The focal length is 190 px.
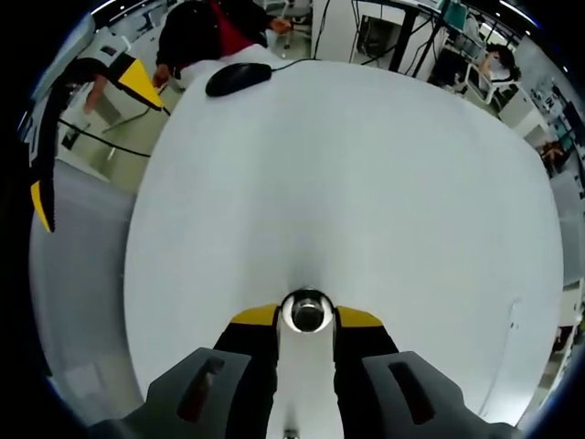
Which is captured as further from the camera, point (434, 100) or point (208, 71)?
point (208, 71)

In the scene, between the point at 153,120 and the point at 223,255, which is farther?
the point at 153,120

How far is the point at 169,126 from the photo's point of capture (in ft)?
0.741

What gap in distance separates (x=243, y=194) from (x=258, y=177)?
23 mm

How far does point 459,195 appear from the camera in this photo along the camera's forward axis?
0.188 metres

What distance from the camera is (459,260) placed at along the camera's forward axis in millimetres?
166

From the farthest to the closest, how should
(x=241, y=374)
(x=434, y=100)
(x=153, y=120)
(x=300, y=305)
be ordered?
(x=153, y=120), (x=434, y=100), (x=300, y=305), (x=241, y=374)

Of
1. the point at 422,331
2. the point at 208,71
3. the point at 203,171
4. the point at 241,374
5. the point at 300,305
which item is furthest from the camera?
the point at 208,71

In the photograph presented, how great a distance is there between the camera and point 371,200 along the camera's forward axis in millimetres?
185

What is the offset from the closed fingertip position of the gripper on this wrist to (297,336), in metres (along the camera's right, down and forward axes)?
(-0.005, 0.038, 0.026)

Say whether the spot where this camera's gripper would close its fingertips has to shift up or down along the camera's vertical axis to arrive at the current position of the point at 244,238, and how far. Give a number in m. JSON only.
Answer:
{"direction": "up", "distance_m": 0.048}

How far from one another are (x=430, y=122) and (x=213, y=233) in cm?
34.0

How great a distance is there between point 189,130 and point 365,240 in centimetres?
26.6

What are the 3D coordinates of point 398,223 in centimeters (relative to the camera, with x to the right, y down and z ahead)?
(10.1, 0.0, 17.9)

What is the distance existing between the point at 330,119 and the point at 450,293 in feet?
0.822

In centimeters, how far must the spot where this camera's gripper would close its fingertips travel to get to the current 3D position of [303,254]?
5.8

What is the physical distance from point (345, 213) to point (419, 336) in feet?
0.498

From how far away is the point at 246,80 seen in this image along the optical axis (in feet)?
0.742

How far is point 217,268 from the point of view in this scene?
0.555 feet

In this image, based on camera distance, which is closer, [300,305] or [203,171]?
[300,305]

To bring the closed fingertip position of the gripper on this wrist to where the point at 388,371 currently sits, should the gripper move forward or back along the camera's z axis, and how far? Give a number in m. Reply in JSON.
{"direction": "back", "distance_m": 0.079}

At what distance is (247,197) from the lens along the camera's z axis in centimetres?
18.8

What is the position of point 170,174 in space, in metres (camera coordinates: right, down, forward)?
(-0.161, -0.063, 0.200)

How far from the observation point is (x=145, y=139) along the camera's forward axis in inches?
40.19

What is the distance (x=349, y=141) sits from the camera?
206mm

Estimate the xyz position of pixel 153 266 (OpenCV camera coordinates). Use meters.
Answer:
(-0.163, 0.048, 0.169)

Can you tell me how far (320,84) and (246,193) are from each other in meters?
0.205
